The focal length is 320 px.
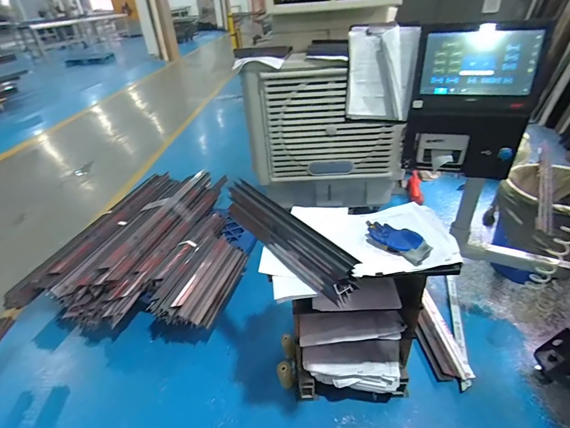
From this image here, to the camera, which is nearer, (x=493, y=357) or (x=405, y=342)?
(x=405, y=342)

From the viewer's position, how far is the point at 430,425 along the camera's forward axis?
132.8cm

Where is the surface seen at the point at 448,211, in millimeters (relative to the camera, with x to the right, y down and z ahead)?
(1288, -16, 2561)

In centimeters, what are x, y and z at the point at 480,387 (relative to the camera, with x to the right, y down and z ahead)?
(86.1, 76.2, 142.9)

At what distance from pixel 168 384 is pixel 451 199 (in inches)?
94.52

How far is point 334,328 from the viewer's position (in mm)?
1213

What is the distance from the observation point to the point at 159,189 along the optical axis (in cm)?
251.9

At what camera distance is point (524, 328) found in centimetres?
166.7

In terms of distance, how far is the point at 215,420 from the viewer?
145.5 cm

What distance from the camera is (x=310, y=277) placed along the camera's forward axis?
0.92 m

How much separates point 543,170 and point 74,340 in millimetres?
2716

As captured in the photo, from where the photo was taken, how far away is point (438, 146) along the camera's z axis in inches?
47.00

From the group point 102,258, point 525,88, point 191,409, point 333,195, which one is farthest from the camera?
point 333,195

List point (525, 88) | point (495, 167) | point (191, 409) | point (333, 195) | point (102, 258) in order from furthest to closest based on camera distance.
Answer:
point (333, 195), point (102, 258), point (191, 409), point (495, 167), point (525, 88)

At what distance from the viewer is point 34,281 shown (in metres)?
1.80

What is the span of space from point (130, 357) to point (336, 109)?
1745 mm

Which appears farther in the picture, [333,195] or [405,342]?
[333,195]

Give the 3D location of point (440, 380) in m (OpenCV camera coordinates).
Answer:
(0.699, 0.746, 1.457)

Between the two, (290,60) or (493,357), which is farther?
(290,60)

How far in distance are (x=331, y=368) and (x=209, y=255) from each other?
944mm

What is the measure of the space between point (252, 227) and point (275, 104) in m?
1.11

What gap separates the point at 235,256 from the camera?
76.72 inches

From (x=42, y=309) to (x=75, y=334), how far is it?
0.752 feet
